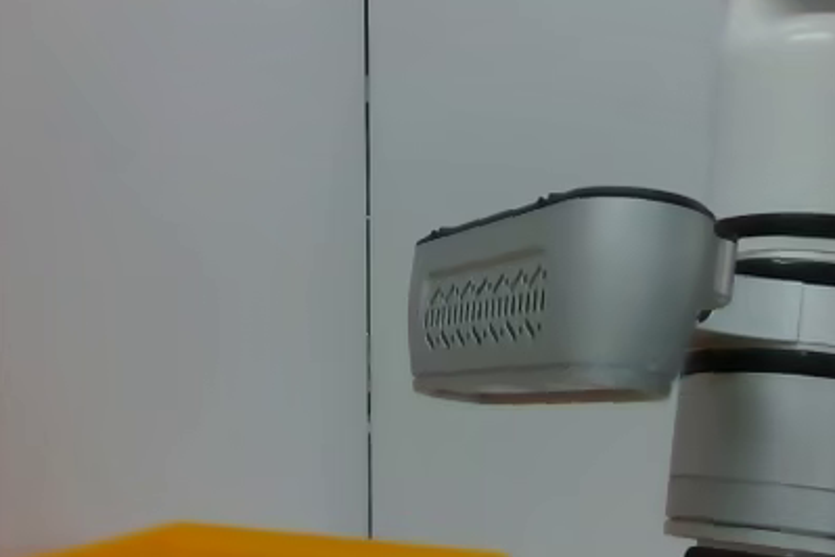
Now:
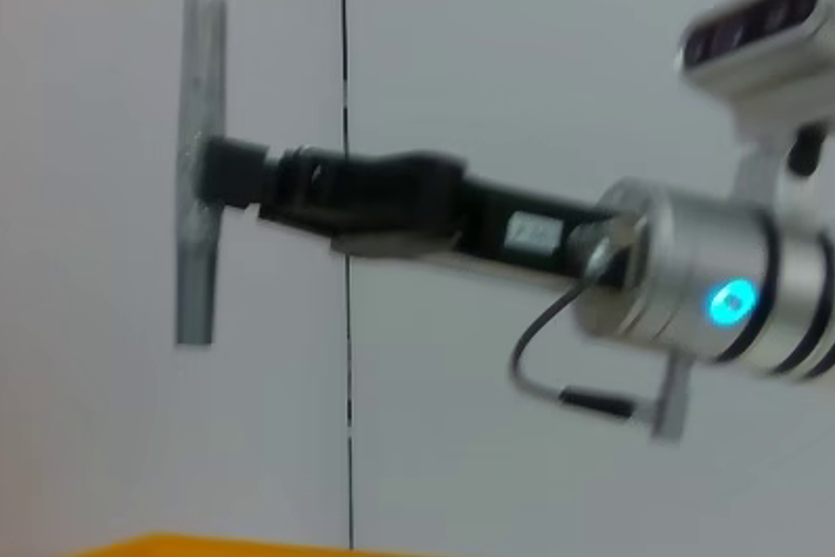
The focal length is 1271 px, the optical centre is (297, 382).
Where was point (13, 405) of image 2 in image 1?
[36, 393]
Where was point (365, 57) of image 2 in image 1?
[386, 51]
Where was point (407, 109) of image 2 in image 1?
[427, 103]
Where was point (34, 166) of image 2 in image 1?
[58, 157]
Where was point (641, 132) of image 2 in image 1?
[661, 127]
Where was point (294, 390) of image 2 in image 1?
[313, 382]
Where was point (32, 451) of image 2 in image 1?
[54, 438]
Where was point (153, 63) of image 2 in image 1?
[176, 56]
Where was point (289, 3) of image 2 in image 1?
out of view
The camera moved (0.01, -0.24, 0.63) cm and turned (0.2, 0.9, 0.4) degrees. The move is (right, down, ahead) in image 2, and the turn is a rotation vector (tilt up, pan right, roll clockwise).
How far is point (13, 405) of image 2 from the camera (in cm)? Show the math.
In image 1: (36, 393)
Lens distortion: small
Corrected for the turn = (36, 393) rotated by (-0.2, -0.9, -0.4) degrees = (15, 399)
Disparity in y = 399 - 405 = -6 px, too small to triangulate
Depth ~ 61.2 cm
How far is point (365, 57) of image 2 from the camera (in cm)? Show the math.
In image 1: (386, 51)
Lens distortion: small
Corrected for the turn = (386, 51) rotated by (-0.2, -0.9, -0.4) degrees = (364, 56)
Disparity in x = 364 - 365 = -1 px, too small to triangulate
Depth ~ 89.0 cm
